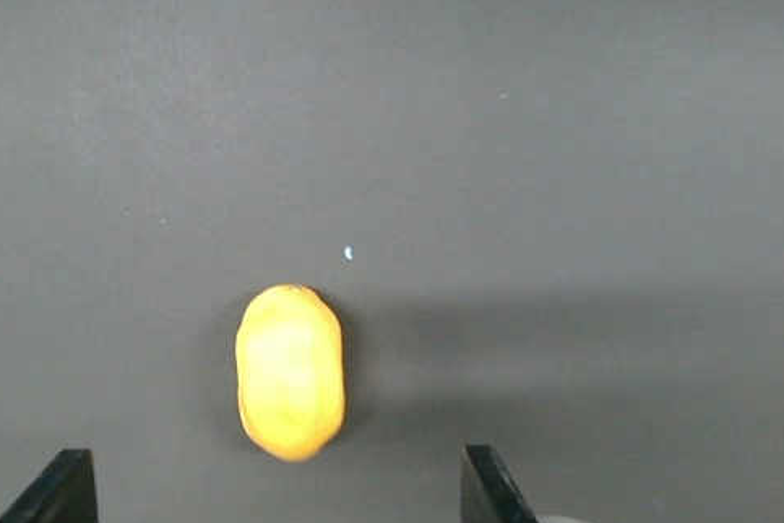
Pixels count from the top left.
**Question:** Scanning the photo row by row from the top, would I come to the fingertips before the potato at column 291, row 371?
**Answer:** no

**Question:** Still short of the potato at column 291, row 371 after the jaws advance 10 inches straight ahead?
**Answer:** no

